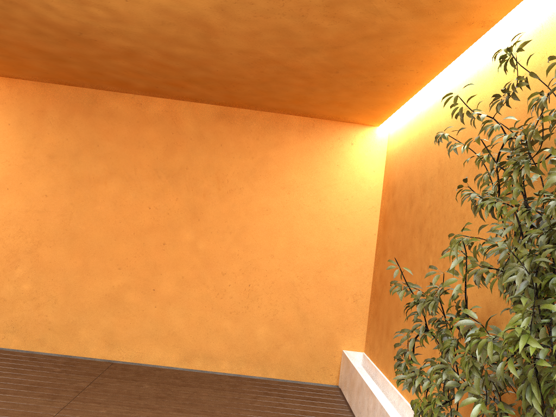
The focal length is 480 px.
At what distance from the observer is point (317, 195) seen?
5545 millimetres

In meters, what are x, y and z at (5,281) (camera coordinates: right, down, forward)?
(-3.03, 0.81, 5.35)

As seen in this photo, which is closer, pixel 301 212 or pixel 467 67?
pixel 467 67

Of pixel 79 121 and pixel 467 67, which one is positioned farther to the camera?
pixel 79 121

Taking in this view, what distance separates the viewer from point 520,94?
2.70 m

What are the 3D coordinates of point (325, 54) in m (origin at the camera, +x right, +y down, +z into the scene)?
(0.36, -1.16, 3.62)

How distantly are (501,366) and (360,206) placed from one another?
3986mm

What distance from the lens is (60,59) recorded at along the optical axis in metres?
4.57

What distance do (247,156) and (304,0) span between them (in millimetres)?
2808

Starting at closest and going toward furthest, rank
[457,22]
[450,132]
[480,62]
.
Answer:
[457,22] → [480,62] → [450,132]

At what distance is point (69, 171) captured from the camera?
5437 millimetres

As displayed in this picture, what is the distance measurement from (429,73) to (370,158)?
1909 millimetres

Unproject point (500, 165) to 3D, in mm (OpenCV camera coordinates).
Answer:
(1058, -205, 2290)

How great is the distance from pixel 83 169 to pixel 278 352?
9.93 feet

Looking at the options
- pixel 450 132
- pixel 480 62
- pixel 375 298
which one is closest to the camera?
pixel 480 62

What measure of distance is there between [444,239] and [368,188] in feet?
6.84

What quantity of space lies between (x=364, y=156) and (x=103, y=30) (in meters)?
3.11

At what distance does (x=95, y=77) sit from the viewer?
503 cm

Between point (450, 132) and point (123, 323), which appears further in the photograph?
point (123, 323)

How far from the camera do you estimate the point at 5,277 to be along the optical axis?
5355 millimetres

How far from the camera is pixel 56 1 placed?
3.28 meters

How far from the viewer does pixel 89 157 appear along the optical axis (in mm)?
5457

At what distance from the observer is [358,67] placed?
3817 millimetres
